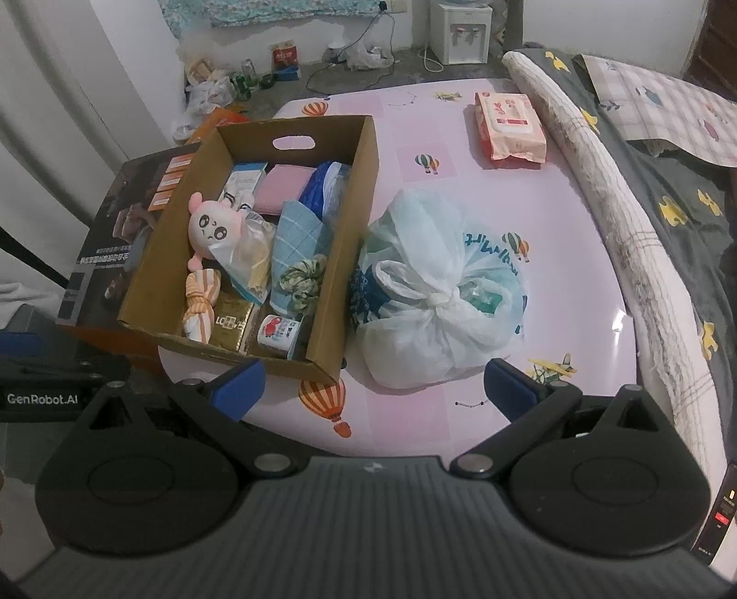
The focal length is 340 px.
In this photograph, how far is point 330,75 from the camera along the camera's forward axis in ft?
5.393

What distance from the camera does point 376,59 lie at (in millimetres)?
1544

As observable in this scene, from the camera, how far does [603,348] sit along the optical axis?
1.295 ft

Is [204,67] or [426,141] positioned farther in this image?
[204,67]

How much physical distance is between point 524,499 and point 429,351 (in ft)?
0.978

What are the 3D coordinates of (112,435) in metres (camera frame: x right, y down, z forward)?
(-0.057, 0.030, 0.054)

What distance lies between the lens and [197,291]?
46.1 cm

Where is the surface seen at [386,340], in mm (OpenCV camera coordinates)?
(11, 44, 351)

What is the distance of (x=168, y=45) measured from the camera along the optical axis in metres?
1.265

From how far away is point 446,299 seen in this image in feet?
1.180

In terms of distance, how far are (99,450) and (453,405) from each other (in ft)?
1.273

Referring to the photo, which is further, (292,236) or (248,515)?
(292,236)

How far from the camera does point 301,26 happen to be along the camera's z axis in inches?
55.23

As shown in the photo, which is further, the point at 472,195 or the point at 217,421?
the point at 472,195

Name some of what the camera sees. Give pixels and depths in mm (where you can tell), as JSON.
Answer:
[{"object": "green scrunchie", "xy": [302, 281], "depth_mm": 450}, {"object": "open cardboard box", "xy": [355, 221]}, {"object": "pink plush toy", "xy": [212, 226], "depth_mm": 477}, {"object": "rolled blanket", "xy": [608, 203], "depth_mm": 450}, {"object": "tied white plastic bag", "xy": [438, 300], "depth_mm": 356}, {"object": "pink mat", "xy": [567, 217], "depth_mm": 501}]

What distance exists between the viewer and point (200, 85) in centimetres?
147.1

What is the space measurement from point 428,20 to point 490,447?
6.658 ft

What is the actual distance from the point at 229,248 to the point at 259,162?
207mm
